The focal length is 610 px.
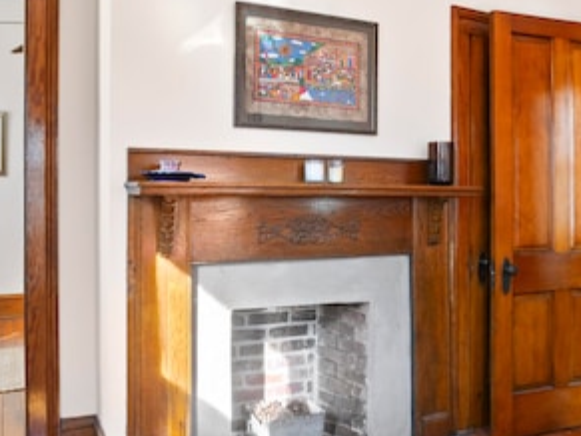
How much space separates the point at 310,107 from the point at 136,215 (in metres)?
0.97

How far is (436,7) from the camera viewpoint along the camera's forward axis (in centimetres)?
319

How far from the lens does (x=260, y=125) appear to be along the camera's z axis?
278 centimetres

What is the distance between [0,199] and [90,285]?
12.8 ft

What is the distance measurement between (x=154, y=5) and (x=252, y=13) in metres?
0.44

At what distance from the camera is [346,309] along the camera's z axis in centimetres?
308

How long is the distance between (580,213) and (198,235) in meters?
2.16

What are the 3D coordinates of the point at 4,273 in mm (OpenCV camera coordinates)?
(-2891, 555, 6209)

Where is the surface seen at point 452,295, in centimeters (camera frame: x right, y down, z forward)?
(85, 40, 318)

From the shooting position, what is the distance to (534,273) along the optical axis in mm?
3235

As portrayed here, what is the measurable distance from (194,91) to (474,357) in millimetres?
2068

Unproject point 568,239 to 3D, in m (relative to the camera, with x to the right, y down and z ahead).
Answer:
(1.54, 0.12, 3.34)

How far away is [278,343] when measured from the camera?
3.13 m

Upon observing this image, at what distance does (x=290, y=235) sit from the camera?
276 centimetres

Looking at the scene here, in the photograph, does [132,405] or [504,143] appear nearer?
[132,405]

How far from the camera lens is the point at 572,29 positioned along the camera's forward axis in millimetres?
3335

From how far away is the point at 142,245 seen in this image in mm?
2483

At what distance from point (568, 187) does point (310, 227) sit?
156 cm

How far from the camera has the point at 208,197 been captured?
2.53 metres
